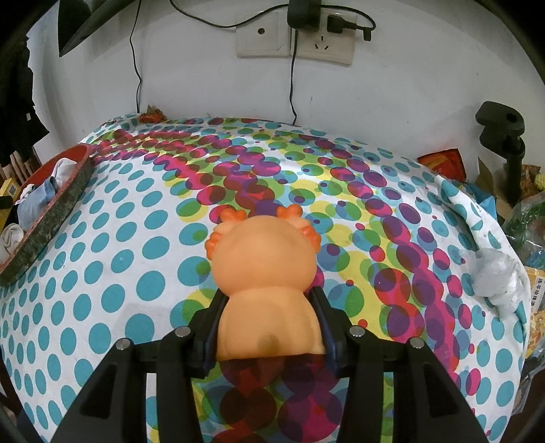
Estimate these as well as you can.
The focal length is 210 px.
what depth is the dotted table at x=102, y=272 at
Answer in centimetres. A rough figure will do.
Approximately 13 cm.
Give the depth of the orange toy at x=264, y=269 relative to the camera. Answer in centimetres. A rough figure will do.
Approximately 9 cm.
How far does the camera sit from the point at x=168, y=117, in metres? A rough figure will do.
Approximately 0.37 m.
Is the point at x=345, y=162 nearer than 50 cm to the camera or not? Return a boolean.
True
